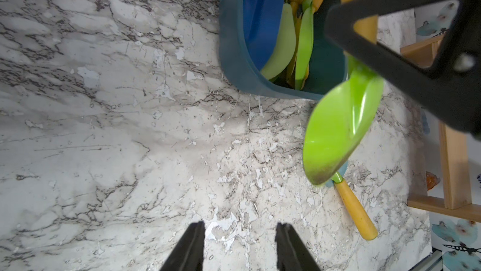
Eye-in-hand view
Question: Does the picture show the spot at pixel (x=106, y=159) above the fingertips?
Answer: Yes.

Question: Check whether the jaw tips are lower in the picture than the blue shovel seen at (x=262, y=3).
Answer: Yes.

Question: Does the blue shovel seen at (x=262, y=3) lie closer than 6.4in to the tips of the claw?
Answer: No.

